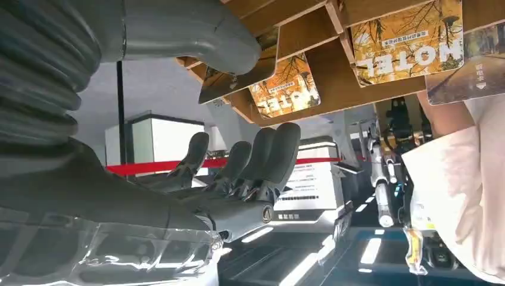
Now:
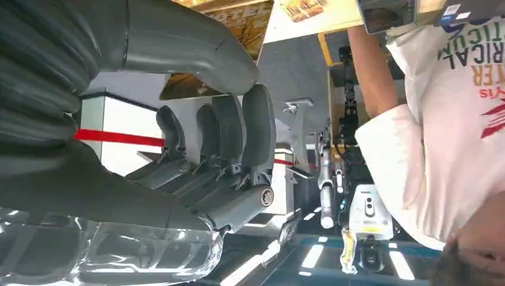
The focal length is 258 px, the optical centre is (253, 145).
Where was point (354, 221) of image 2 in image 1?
[417, 219]
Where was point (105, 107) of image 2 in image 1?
[152, 128]
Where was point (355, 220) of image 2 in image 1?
[417, 217]
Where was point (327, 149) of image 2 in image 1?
[377, 145]
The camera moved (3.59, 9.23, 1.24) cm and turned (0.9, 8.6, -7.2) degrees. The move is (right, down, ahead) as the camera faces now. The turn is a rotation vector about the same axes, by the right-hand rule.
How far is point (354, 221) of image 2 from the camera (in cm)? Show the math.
In image 1: (417, 219)
Lens distortion: small
Corrected for the turn = (417, 219) rotated by (-0.9, -8.6, 7.2) degrees = (358, 234)
Shift in y = 234 − 221 = 13 px
Pixels from centre = 234 − 145 = 89 px
Depth = (focal length × move down − pixels from centre × move ahead) ÷ shift = (258 × 9.23 − 89 × 1.24) ÷ 13 = (2381.34 − 110.36) ÷ 13 = 2270.98 ÷ 13 = 174.7 cm
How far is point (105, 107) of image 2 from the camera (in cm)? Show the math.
In image 1: (152, 128)
Lens distortion: small
Corrected for the turn = (152, 128) rotated by (-0.9, -8.6, 7.2) degrees = (107, 115)
Shift in y = 115 − 107 = 8 px, too small to triangulate
Depth ≈ 304.9 cm
